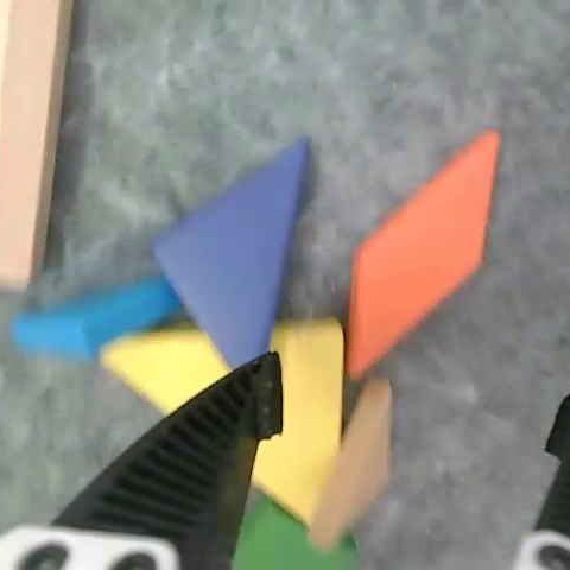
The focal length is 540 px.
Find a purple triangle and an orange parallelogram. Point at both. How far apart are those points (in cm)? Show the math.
Purple triangle: pixel (234, 255), depth ≈ 13.9 cm
Orange parallelogram: pixel (422, 255), depth ≈ 15.1 cm
Difference in the image plane ≈ 5.1 cm
Depth difference = 15.1 - 13.9 = 1.2 cm
Distance = √(difference in the image plane² + depth difference²) = √(5.1² + 1.2²) = 5.2 cm
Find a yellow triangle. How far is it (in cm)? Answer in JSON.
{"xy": [295, 416], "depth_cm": 15.7}
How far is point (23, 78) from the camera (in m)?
0.123
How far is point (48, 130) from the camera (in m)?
0.127
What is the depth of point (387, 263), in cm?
15.1
